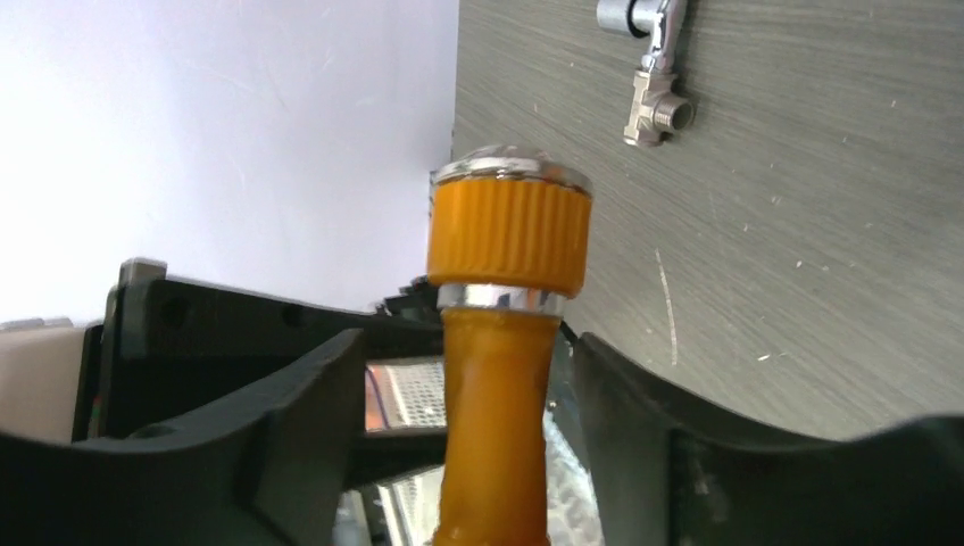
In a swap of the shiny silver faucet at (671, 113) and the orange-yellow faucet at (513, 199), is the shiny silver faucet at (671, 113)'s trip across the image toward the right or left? Left.
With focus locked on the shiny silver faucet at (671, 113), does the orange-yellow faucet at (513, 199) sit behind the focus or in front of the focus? In front of the focus.
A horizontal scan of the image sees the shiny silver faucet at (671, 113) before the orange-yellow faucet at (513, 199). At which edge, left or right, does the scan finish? Left.
